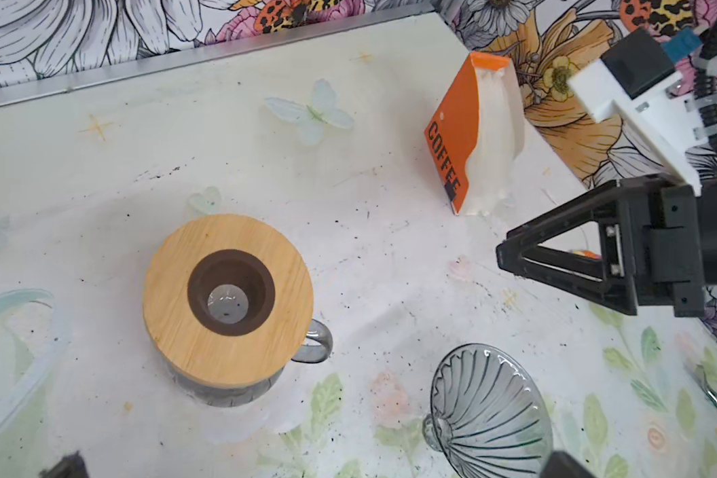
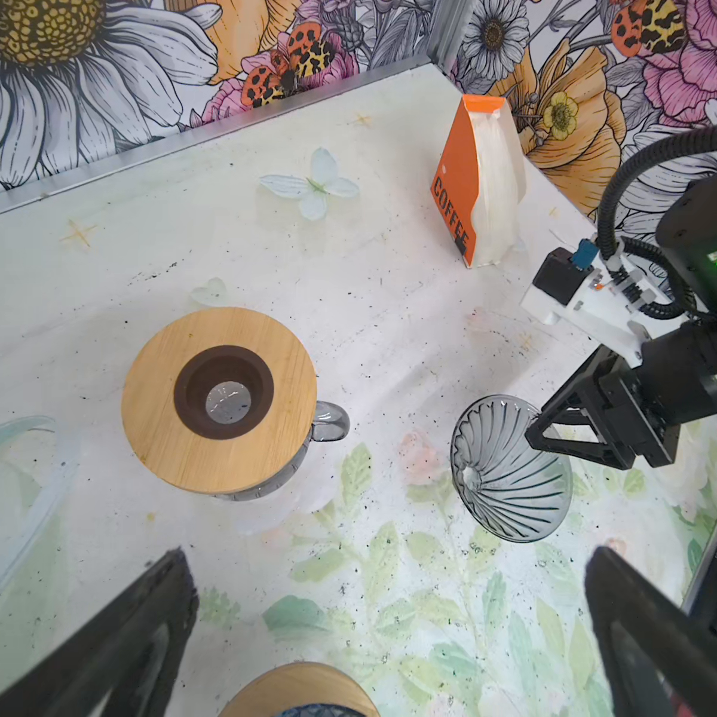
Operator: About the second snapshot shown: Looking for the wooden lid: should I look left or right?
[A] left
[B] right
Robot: A
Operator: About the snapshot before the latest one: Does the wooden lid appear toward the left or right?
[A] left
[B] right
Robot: A
